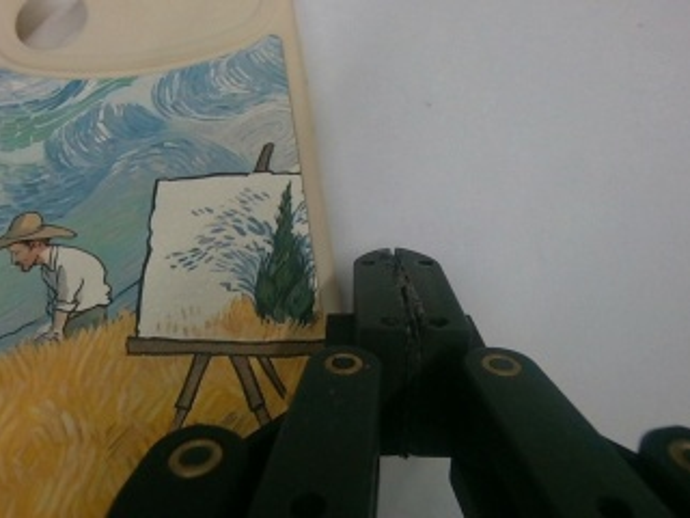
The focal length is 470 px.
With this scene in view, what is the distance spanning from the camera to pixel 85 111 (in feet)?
0.407

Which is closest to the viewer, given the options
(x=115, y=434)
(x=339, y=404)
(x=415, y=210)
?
(x=339, y=404)

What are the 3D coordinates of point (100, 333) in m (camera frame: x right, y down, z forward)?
(-0.056, 0.017, 0.107)

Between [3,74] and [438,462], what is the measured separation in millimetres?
154

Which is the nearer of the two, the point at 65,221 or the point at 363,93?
the point at 65,221

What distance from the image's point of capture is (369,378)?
0.215 ft

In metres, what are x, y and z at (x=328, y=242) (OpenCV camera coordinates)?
(-0.004, -0.004, 0.122)

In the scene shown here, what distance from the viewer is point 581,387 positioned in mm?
116

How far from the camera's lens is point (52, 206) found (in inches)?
4.51

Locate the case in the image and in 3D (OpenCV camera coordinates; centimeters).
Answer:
[111, 268], at (-5.5, 0.2, 11.1)

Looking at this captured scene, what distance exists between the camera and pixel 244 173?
4.73 inches

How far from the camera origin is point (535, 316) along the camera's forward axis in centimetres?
12.0

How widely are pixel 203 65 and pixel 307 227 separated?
5.6cm

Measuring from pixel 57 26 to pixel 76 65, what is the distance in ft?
0.050

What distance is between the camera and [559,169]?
0.429 ft

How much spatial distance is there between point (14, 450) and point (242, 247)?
66 mm

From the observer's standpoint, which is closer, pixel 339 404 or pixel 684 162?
pixel 339 404

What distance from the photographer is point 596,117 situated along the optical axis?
135 millimetres
